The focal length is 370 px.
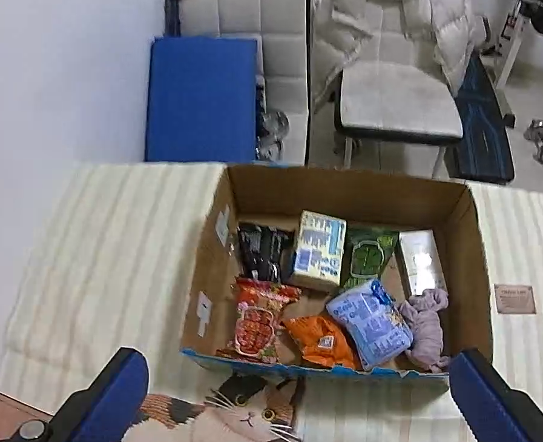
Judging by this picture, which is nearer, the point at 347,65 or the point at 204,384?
the point at 204,384

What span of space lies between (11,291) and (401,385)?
1.891ft

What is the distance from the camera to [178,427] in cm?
38.2

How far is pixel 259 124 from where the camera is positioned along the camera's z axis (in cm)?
102.8

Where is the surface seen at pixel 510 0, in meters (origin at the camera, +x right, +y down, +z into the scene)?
(1.242, -1.207, 1.429)

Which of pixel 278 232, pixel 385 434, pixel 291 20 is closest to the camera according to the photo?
pixel 385 434

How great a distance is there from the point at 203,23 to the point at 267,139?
0.371 metres

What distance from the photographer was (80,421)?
72 mm

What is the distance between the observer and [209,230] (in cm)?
42.2

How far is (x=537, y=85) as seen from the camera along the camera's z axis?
1.770 meters

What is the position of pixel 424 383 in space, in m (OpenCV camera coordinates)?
(0.177, 0.188, 0.378)

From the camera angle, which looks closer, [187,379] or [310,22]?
[187,379]

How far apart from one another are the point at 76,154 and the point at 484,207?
2.345 feet

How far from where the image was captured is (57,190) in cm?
57.8

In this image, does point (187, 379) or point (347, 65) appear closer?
point (187, 379)

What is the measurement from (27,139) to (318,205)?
459mm

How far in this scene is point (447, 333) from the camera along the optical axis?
0.416m

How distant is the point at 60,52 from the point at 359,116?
2.679 feet

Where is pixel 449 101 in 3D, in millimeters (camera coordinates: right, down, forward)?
(577, -400, 1080)

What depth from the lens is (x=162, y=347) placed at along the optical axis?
442 mm

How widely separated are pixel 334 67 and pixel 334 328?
1.038 metres

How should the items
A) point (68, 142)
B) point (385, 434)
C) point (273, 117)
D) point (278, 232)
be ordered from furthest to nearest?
point (273, 117) > point (68, 142) > point (278, 232) > point (385, 434)

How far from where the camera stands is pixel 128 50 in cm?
72.9
